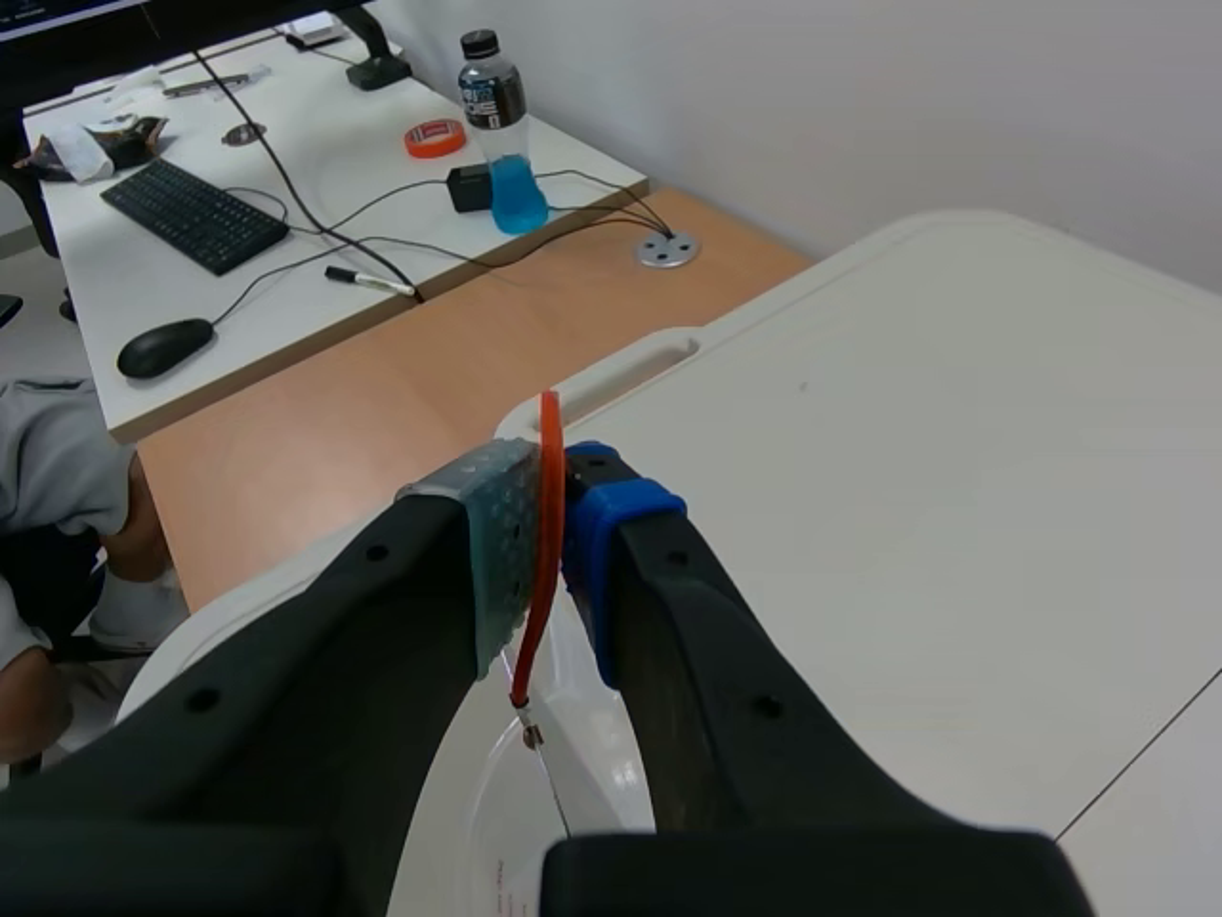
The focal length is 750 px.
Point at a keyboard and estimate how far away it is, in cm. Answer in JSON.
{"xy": [197, 213], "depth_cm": 105.6}
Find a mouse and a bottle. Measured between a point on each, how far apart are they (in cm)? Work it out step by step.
Mouse: at (159, 344), depth ≈ 82.1 cm
Bottle: at (499, 136), depth ≈ 85.6 cm
Offset across the image ≈ 44.5 cm
Depth offset = 85.6 - 82.1 = 3.5 cm
Total distance = sqrt(offset across the image^2 + depth offset^2) = sqrt(44.5^2 + 3.5^2) = 44.6 cm
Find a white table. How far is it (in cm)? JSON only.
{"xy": [915, 440], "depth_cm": 34.8}
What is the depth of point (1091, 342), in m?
0.38
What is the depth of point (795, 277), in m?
0.44
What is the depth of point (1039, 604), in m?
0.28
